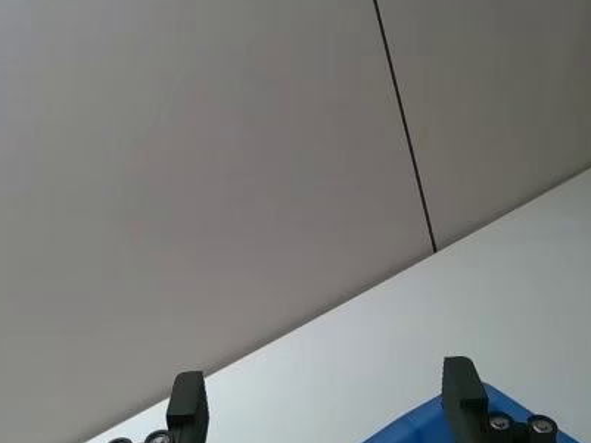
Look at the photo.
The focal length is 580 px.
**Estimate the camera's range to the point at (x=358, y=236). [cm]**
61.3 cm

**Need to know if the point at (x=590, y=420) is further from the camera than the point at (x=481, y=273).**
no

**Taking the point at (x=266, y=418) as the closer one, how much farther is the point at (x=522, y=62)? [cm]**
18.9 cm

**Report the point-to-point distance between the point at (x=481, y=273) and the point at (x=338, y=321). [cm]**
15.4 cm

